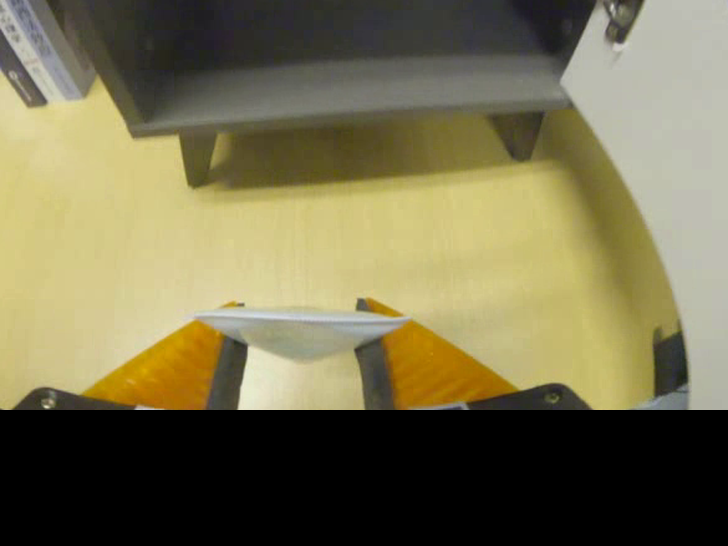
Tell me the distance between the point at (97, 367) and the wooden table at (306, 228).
231 mm.
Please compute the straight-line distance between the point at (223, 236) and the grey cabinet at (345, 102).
170 mm.
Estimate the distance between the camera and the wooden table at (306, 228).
343 mm.
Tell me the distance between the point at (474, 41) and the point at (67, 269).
436 mm.
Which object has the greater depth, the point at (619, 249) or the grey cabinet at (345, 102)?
The point at (619, 249).
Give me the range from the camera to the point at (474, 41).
314 mm.
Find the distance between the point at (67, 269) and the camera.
302 mm.
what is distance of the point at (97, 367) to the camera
263 mm.
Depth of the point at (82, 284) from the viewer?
298 mm.
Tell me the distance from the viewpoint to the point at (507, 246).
346 mm.
